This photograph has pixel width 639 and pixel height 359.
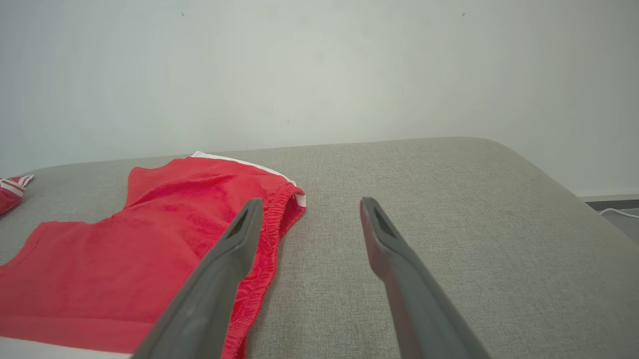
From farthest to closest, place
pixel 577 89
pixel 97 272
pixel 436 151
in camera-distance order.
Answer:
pixel 577 89, pixel 436 151, pixel 97 272

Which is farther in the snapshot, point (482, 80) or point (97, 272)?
point (482, 80)

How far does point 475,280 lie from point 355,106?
17.41 inches

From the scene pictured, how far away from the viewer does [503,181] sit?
0.32 m

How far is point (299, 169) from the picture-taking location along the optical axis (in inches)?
14.48

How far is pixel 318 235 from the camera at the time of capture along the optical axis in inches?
9.98

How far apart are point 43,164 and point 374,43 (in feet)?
3.12

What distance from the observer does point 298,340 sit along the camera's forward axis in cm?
17.9

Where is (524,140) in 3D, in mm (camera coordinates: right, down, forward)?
(514, -96, 594)

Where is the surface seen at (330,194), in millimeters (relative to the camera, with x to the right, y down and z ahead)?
(16, 20, 308)

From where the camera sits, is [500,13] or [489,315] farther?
[500,13]

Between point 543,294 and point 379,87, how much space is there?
18.21 inches

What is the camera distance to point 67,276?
0.23 m

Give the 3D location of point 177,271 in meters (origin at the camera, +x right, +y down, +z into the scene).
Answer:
(-0.124, 0.083, 0.216)

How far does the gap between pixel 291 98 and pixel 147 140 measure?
1.291ft

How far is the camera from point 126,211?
0.966 feet

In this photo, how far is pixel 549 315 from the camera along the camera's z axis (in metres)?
0.17

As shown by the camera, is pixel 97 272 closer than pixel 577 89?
Yes

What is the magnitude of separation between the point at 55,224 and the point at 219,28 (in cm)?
43.2

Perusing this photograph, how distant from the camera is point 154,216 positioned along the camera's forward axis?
0.28 m

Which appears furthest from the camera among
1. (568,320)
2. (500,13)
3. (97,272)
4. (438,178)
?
(500,13)

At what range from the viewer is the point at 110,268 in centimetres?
23.3

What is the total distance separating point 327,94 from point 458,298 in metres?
0.47
